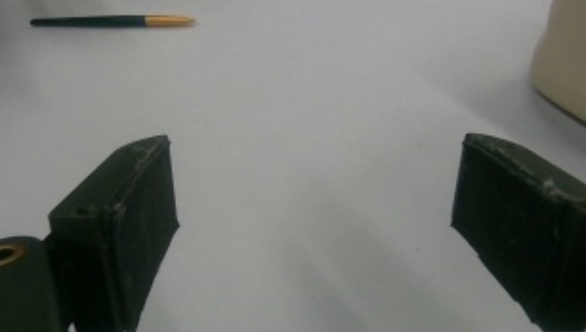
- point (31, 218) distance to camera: 21.9 cm
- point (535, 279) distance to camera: 7.7 cm
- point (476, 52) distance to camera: 25.5 cm
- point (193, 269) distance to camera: 18.9 cm
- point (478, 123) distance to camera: 22.1 cm
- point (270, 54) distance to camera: 27.9 cm
